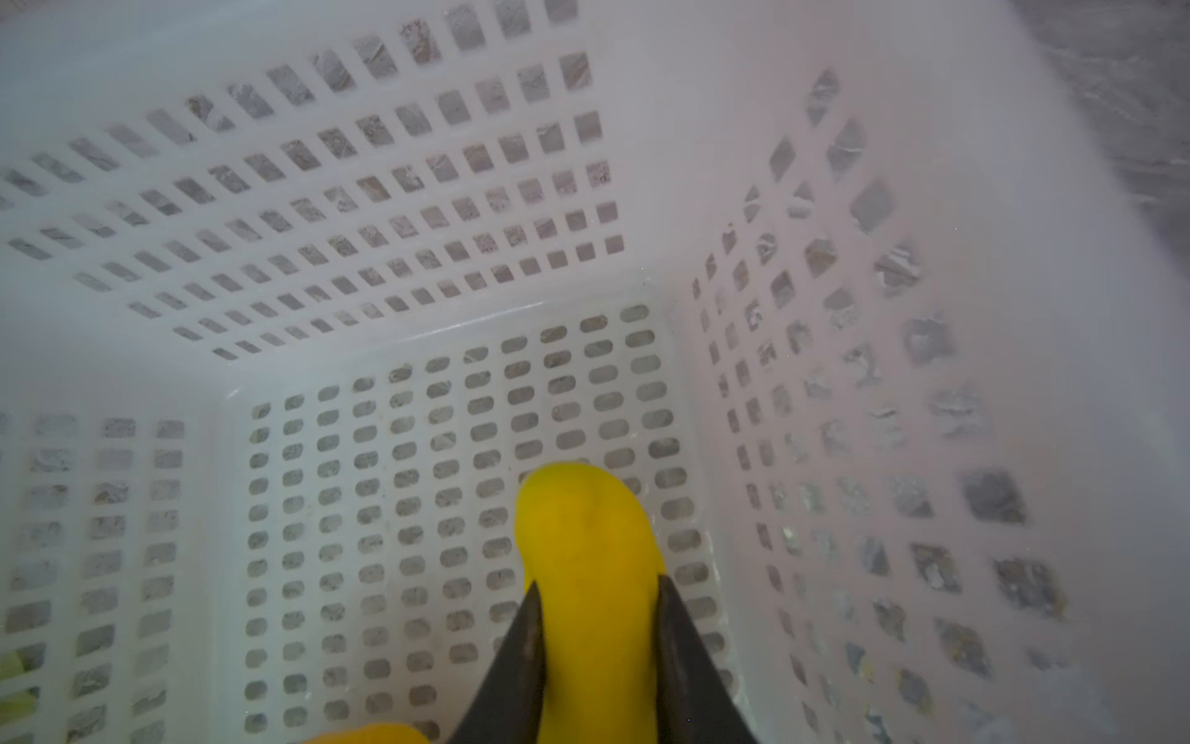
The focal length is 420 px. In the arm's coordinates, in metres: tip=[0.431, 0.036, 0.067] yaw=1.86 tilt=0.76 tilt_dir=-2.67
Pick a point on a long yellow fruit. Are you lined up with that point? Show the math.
Long yellow fruit: pixel (589, 535)
Going straight down, the gripper lands at: (593, 600)
Gap right in the picture ≈ 0.002 m
Gap up in the picture ≈ 0.014 m
Picture right, in the arm's axes = (cos(yaw), sin(yaw)) = (cos(1.86), sin(1.86)) = (-0.285, 0.958)
Picture up, in the arm's axes = (-sin(yaw), cos(yaw)) = (-0.958, -0.285)
Move = gap right * picture right + gap up * picture up = 0.002 * (-0.285, 0.958) + 0.014 * (-0.958, -0.285) = (-0.014, -0.002) m
Goal = tip + move = (0.431, 0.036) + (-0.014, -0.002) = (0.417, 0.034) m
Length of the move = sqrt((-0.014)^2 + (-0.002)^2) = 0.014 m
Lined up (within 0.02 m)? 0.014 < 0.02, so yes
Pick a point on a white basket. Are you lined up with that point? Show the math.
White basket: pixel (386, 193)
Going straight down, the gripper lands at: (593, 600)
Gap right in the picture ≈ -0.056 m
Gap up in the picture ≈ 0.097 m
Picture right, in the arm's axes = (cos(yaw), sin(yaw)) = (cos(1.86), sin(1.86)) = (-0.285, 0.958)
Picture up, in the arm's axes = (-sin(yaw), cos(yaw)) = (-0.958, -0.285)
Move = gap right * picture right + gap up * picture up = -0.056 * (-0.285, 0.958) + 0.097 * (-0.958, -0.285) = (-0.077, -0.081) m
Goal = tip + move = (0.431, 0.036) + (-0.077, -0.081) = (0.354, -0.045) m
Length of the move = sqrt((-0.077)^2 + (-0.081)^2) = 0.112 m
Lined up (within 0.02 m)? 0.112 >= 0.02, so no
